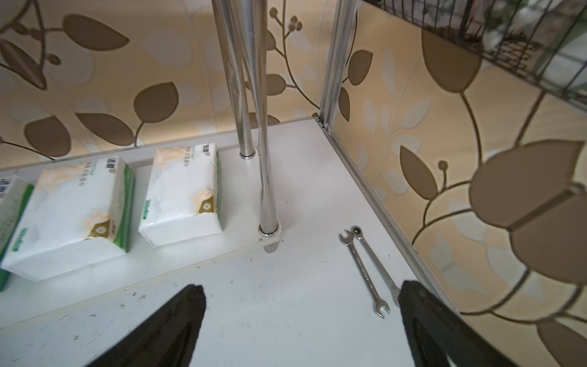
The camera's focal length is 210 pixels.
From the hand's current position, the white tissue pack at (182, 200) is to the left.
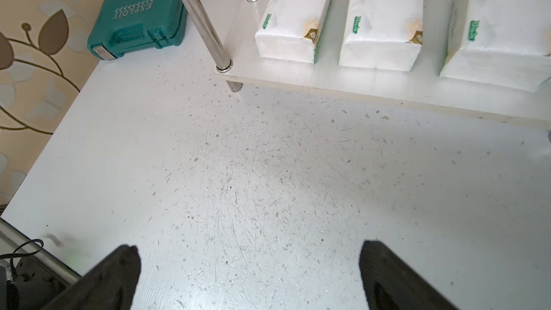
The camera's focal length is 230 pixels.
From the hand's current position, the white tissue pack at (509, 32) is to the right.
